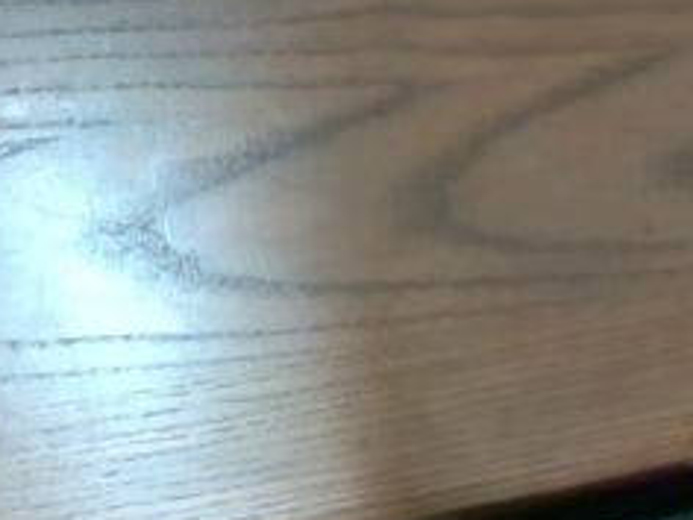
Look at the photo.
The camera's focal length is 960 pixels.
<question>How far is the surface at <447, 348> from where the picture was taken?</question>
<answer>35.7 cm</answer>
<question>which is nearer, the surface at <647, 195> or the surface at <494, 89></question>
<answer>The surface at <494, 89></answer>
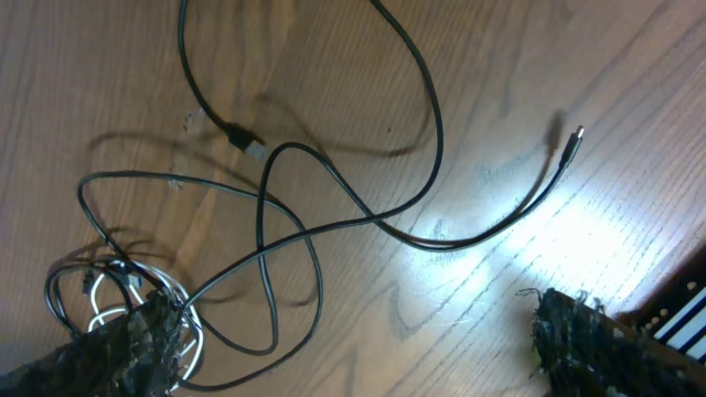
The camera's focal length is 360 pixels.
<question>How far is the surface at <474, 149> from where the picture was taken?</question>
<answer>28.7 cm</answer>
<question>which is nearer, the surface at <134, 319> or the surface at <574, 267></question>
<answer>The surface at <134, 319></answer>
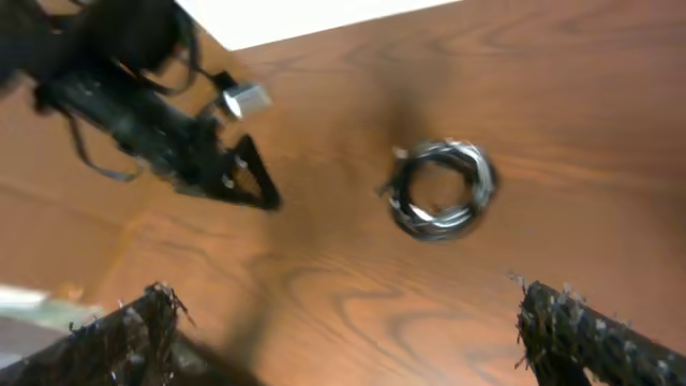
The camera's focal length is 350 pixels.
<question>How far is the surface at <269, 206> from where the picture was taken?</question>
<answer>33.7 cm</answer>
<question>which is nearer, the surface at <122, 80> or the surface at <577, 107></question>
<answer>The surface at <122, 80></answer>
